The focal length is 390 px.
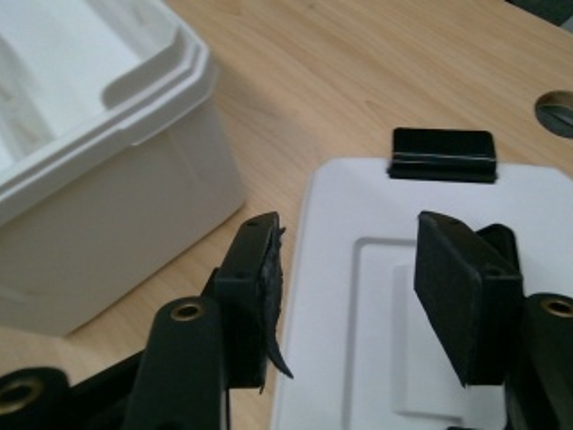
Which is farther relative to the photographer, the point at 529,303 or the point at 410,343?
the point at 410,343

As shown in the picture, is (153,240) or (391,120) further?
(391,120)

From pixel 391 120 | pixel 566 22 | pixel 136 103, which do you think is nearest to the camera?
pixel 136 103

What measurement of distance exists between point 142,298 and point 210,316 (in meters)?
0.22

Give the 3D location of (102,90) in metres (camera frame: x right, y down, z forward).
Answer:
(-0.069, -0.047, 0.153)

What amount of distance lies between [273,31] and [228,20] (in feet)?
0.17

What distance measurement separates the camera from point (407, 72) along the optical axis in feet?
1.08

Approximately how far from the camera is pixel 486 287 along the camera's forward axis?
67 mm

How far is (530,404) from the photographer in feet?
0.20

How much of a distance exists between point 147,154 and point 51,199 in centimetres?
4.4

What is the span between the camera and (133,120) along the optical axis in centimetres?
16.1

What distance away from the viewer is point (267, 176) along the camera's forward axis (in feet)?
0.98

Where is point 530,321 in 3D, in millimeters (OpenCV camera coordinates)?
(41, 18, 62)

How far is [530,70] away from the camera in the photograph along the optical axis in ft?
1.02

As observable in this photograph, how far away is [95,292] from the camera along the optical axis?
9.47 inches

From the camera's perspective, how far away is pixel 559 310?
0.06m

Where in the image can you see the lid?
(475, 223)

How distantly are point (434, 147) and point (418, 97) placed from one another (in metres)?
0.09
